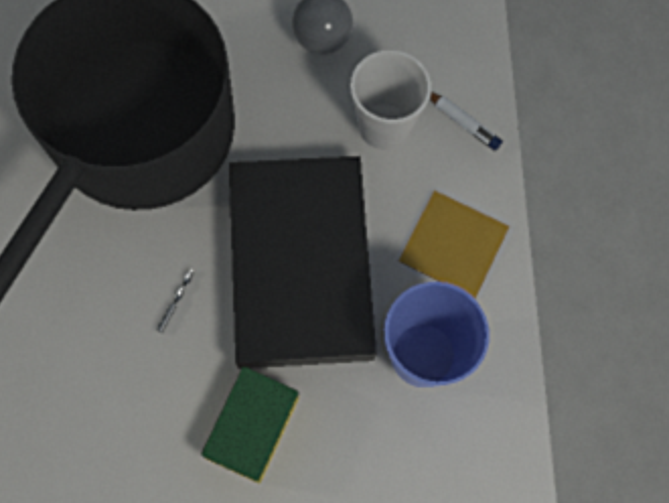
How far off is the tile @ 455,244 from whoever took this picture? Answer: That's 91.8 centimetres.
How far from the camera would you say the marker @ 467,120 is? Answer: Depth: 94.7 centimetres.
Guess how far the cup @ 388,96 is from the lens. Answer: It's 94.9 centimetres away.
